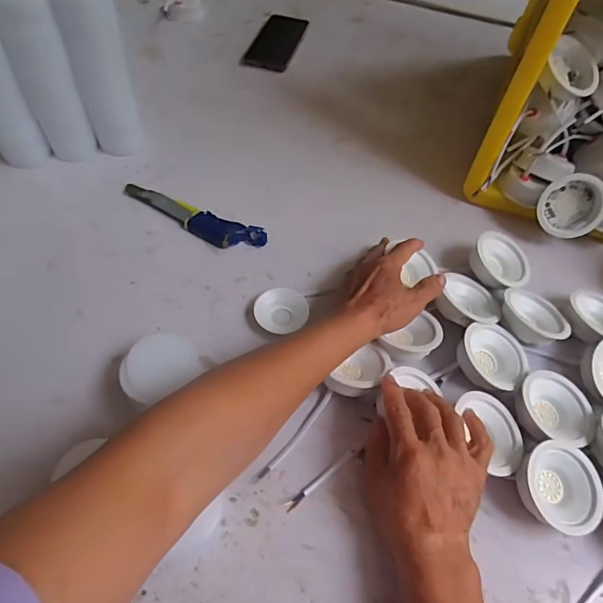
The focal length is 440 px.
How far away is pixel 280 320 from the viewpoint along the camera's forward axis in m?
0.472

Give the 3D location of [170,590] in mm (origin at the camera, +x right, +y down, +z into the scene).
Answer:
(-101, 223, 332)

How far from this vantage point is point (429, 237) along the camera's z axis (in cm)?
56.8

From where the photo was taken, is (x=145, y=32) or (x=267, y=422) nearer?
(x=267, y=422)

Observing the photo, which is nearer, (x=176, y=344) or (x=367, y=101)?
(x=176, y=344)

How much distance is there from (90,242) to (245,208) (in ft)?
0.637

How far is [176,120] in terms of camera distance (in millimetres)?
675

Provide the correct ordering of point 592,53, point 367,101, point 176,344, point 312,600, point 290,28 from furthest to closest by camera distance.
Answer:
point 290,28, point 367,101, point 592,53, point 176,344, point 312,600

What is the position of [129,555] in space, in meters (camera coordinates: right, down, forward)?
(-0.083, 0.123, 0.207)

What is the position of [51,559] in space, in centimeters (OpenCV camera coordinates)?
(-10.2, 10.5, 17.3)

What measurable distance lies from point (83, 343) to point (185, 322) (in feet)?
0.340

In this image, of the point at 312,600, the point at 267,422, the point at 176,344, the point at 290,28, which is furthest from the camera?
the point at 290,28

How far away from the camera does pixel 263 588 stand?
1.107 ft

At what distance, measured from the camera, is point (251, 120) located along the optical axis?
69.1 centimetres

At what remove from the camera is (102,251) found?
1.689ft

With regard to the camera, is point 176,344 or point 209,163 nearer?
point 176,344

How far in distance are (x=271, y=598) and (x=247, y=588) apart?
0.020 meters

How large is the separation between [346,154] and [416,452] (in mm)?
438

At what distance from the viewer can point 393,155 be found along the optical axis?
641 mm

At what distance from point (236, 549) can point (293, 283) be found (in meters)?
0.275

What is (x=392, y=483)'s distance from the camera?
34.1cm

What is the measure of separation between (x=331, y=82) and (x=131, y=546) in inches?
29.53

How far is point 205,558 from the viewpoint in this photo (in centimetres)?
34.5
